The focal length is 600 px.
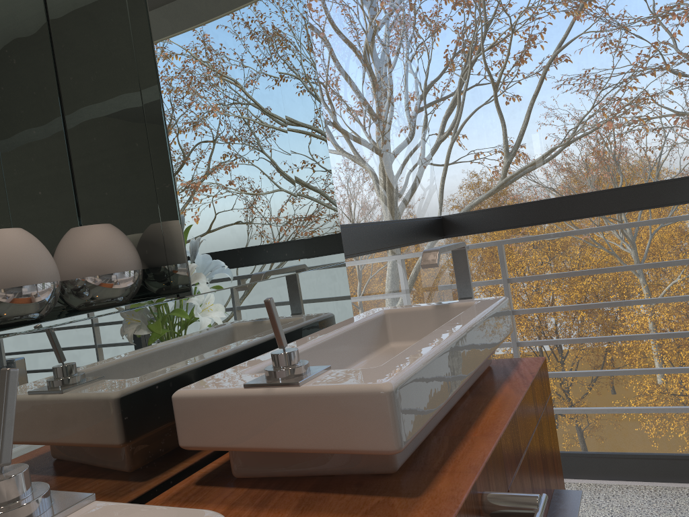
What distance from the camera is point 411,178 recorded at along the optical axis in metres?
4.28

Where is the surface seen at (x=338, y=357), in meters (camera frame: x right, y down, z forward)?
(-0.01, 0.21, 1.21)

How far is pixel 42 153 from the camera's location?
41.1 inches

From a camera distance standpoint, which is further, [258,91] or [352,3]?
[352,3]

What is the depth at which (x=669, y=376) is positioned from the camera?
29.7 meters

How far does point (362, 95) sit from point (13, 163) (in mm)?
11003

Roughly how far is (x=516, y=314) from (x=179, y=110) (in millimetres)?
6248

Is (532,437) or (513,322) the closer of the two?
(532,437)

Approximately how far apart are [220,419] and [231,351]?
0.27 m

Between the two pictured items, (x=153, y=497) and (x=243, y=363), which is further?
(x=243, y=363)

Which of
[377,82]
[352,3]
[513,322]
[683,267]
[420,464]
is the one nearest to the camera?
[420,464]

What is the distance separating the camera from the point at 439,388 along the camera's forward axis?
865 mm

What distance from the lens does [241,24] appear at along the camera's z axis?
1230mm

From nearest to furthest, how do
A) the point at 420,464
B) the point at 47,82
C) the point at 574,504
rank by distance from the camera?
the point at 420,464
the point at 47,82
the point at 574,504

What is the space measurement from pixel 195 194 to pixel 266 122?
309mm

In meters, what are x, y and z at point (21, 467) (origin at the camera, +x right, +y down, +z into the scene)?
(-0.25, 0.17, 0.47)

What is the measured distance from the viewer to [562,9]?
425cm

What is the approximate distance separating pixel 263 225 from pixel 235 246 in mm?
107

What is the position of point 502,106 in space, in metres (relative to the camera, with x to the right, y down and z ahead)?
(1.20, -1.11, 4.54)

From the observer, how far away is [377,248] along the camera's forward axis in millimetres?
1812

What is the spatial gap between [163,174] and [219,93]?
0.23 m

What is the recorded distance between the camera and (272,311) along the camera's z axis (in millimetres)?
812

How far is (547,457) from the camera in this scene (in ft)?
4.00
